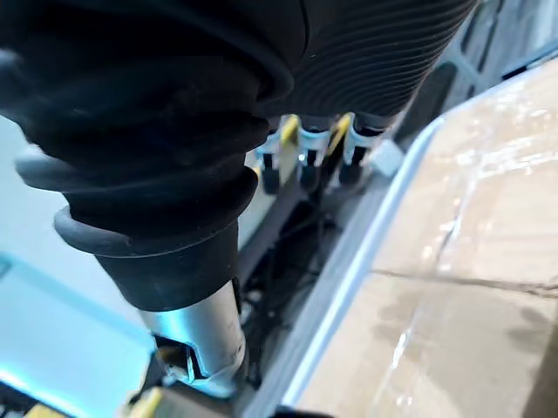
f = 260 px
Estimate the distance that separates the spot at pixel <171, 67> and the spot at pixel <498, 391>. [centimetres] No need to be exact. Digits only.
25
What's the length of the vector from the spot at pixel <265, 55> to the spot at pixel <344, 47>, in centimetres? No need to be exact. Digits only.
3
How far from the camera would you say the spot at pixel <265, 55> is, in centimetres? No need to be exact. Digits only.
5
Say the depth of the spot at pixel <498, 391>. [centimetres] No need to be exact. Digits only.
17
